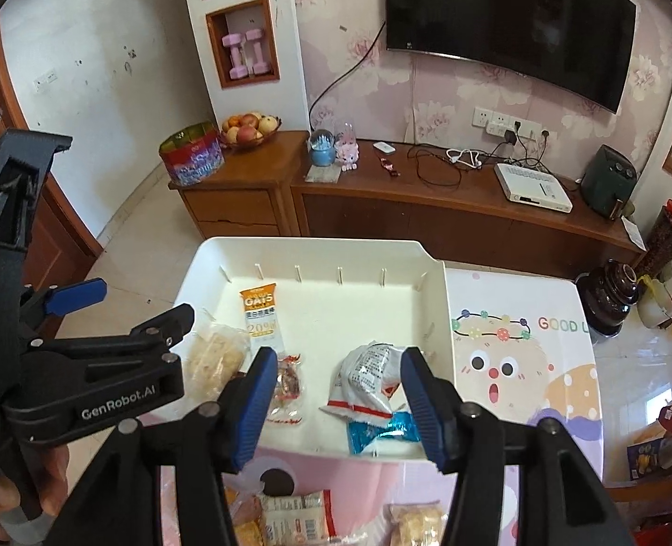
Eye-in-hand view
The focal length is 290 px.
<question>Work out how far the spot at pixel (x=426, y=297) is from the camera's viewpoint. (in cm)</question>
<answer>Somewhere near 35.5 cm.</answer>
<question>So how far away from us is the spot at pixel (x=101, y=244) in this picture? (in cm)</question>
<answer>The spot at pixel (x=101, y=244) sits about 149.2 cm away.</answer>
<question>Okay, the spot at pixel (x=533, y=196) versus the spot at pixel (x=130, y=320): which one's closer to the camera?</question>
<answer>It looks like the spot at pixel (x=533, y=196) is nearer.</answer>
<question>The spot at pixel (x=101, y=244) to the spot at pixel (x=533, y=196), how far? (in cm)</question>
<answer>About 244.6 cm apart.</answer>
